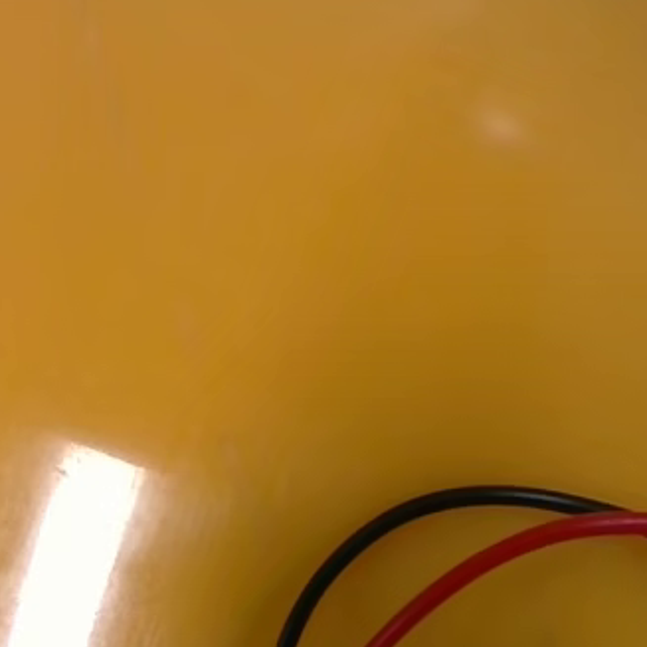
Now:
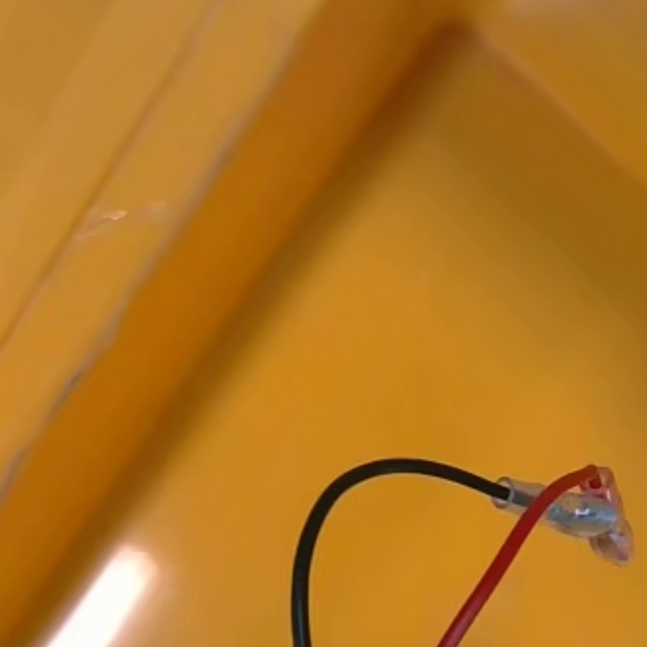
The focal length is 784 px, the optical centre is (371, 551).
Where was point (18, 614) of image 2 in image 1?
out of view
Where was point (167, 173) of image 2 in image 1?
out of view
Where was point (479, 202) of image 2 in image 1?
out of view
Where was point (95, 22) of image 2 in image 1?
out of view
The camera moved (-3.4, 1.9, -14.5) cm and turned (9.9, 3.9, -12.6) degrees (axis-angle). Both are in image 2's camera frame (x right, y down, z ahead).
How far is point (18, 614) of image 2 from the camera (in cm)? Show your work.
Match in image 1: out of view, so can't triangulate
Depth ≈ 23.1 cm
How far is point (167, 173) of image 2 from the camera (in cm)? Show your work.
Match in image 1: out of view, so can't triangulate
Depth ≈ 14.6 cm
